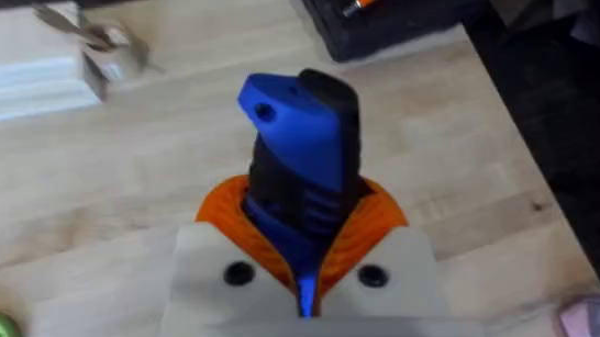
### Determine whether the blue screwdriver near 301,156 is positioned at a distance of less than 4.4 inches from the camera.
no

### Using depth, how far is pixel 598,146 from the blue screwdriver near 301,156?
about 77.5 inches

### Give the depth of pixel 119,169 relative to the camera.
about 20.4 inches

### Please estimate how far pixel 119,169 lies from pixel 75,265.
about 4.9 inches

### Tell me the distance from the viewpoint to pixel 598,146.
about 65.8 inches

